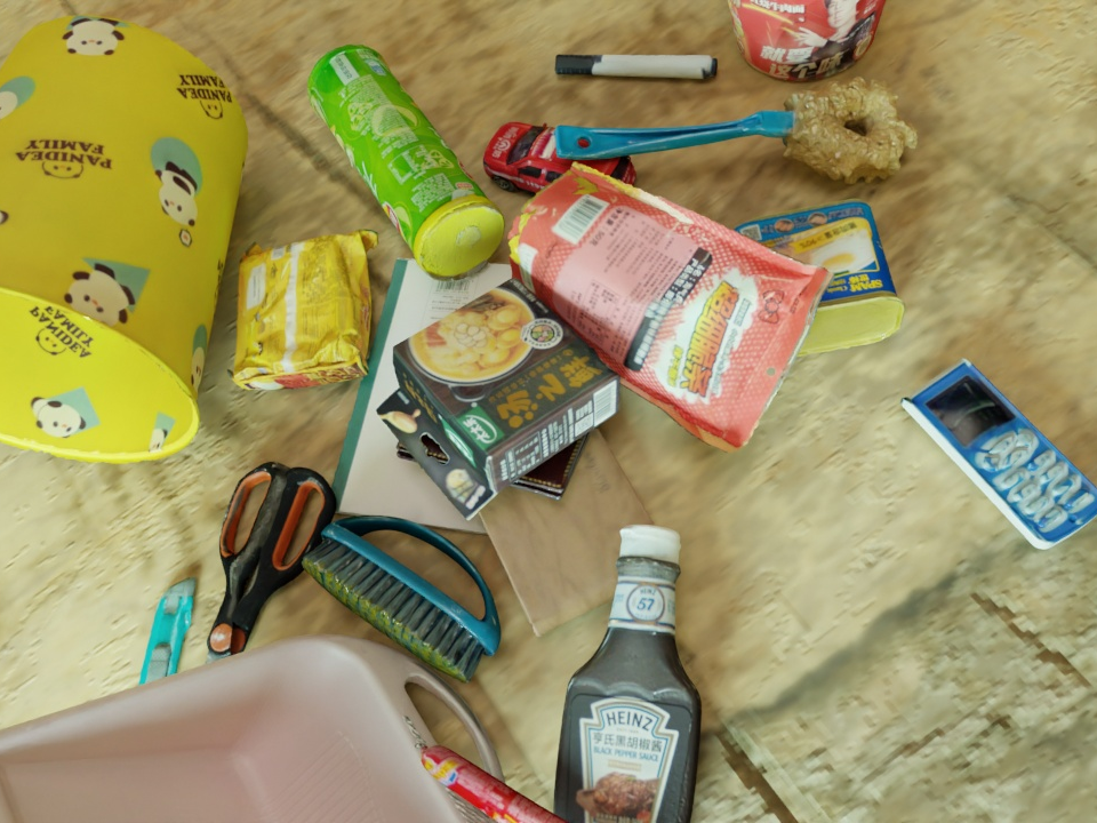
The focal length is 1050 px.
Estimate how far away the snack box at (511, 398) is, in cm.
68.3
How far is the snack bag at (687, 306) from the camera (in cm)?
68.8
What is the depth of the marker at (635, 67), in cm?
83.3
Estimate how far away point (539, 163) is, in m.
0.774
